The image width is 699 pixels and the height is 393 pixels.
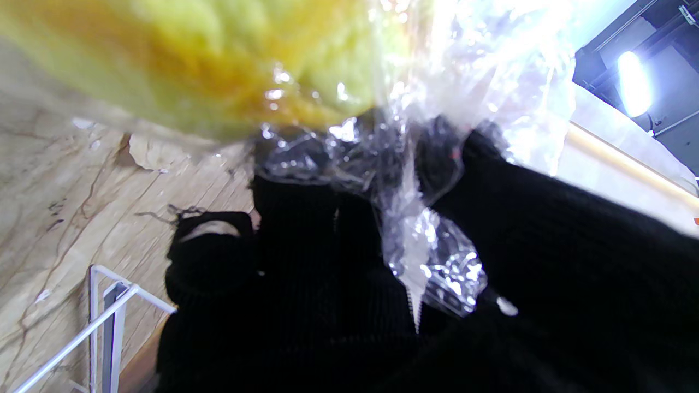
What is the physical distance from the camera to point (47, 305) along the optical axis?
6.29 inches

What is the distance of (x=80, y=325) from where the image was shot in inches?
7.92

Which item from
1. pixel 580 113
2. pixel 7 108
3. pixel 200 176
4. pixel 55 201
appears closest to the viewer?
pixel 7 108

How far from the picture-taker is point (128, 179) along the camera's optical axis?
16.0cm

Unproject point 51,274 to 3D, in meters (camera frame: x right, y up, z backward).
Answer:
(-0.151, -0.040, -0.149)

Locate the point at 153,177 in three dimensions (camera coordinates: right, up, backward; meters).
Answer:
(-0.118, 0.011, -0.179)

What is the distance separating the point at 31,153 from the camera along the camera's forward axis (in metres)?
0.11

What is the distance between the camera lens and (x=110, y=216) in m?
0.17

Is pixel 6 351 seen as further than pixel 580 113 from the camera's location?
No

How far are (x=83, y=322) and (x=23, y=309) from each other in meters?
0.07

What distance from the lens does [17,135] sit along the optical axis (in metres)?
0.10

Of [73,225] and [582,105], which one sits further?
[582,105]

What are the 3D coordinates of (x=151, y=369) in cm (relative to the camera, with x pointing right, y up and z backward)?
(-24.9, -21.9, -37.2)

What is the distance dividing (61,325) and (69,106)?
0.15 metres

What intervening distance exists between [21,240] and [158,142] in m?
0.07

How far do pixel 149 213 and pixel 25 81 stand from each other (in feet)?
0.41

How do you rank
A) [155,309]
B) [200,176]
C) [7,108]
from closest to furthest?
[7,108] < [200,176] < [155,309]

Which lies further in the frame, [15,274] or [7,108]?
[15,274]

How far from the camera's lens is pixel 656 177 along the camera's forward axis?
935 millimetres

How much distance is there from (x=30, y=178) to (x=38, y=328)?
0.362 feet

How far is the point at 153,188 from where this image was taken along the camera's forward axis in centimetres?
18.7

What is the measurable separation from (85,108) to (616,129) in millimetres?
1295

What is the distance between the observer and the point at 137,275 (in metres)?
0.24
